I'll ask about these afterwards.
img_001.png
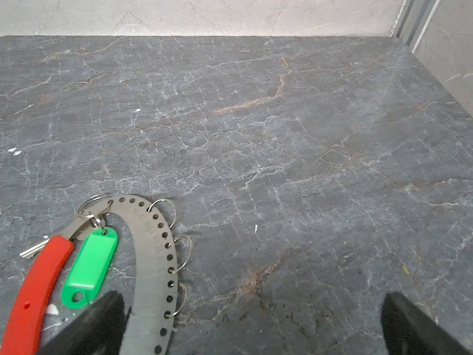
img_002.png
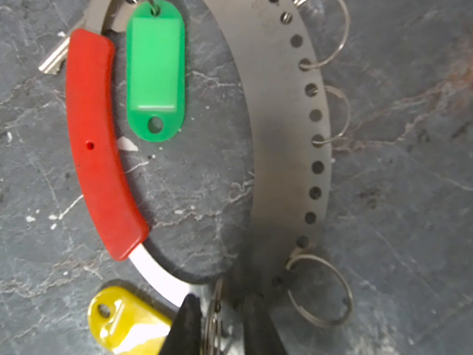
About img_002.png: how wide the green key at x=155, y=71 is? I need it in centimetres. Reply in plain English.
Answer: Close to 2.2 centimetres.
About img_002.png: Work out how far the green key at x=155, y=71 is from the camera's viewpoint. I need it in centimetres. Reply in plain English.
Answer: The depth is 11.1 centimetres.
